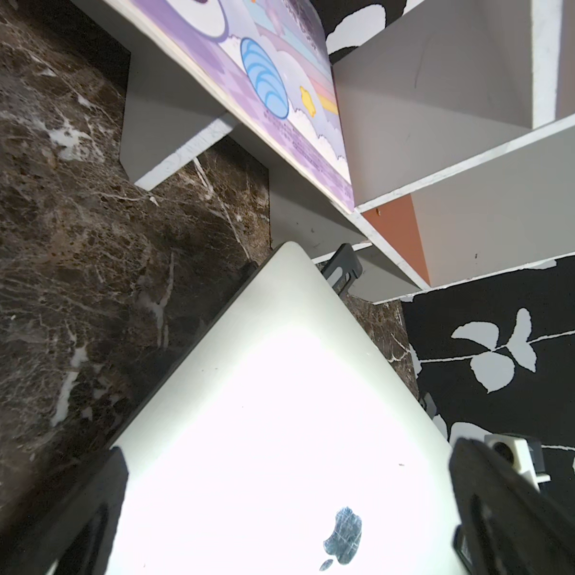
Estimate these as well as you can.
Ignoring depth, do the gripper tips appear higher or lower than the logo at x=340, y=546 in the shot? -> Higher.
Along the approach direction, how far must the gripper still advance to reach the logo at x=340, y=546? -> ~4.6 centimetres.
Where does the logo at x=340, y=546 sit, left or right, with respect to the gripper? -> Right.
